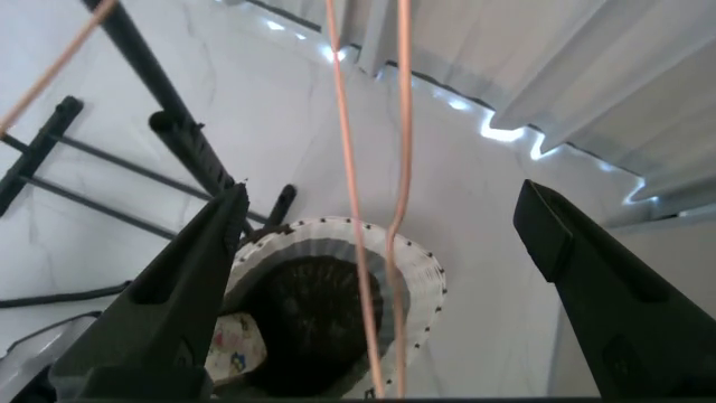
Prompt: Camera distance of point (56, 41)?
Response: 117.8 centimeters

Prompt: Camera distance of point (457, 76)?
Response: 120.7 centimeters

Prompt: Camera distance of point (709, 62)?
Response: 82.3 centimeters

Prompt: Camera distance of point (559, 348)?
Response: 107.7 centimeters

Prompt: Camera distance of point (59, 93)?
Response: 113.3 centimeters

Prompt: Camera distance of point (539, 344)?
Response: 109.2 centimeters

